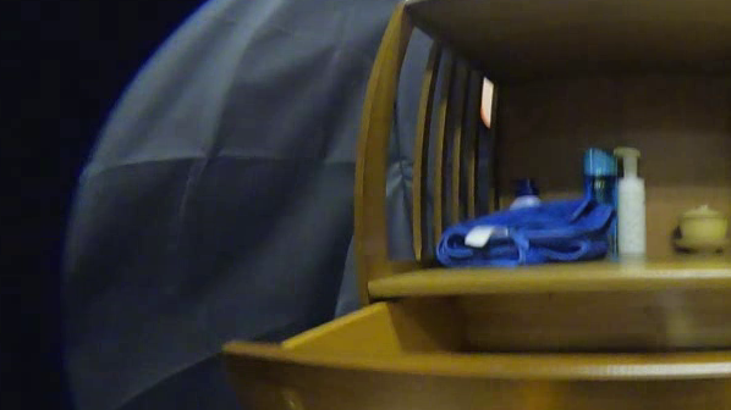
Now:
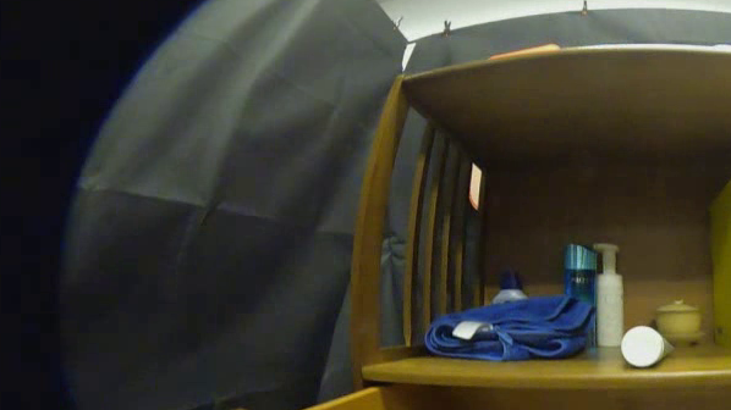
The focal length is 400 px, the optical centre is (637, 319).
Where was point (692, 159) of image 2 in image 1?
[717, 70]
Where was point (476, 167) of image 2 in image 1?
[487, 82]
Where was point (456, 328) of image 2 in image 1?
[469, 236]
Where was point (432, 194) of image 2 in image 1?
[440, 109]
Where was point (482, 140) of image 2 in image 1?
[492, 55]
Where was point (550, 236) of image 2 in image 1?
[568, 149]
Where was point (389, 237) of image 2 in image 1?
[399, 162]
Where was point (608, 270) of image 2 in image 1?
[629, 175]
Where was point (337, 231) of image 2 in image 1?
[344, 160]
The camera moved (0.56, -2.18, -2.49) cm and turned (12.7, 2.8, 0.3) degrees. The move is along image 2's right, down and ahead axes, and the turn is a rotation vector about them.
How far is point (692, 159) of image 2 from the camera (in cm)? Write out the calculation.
Match in image 1: (717, 70)
Lens distortion: too large to triangulate
Depth by eye ≈ 67.5 cm
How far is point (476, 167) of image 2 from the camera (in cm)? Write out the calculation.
Match in image 1: (487, 82)
Lens distortion: too large to triangulate
Depth by eye ≈ 62.8 cm
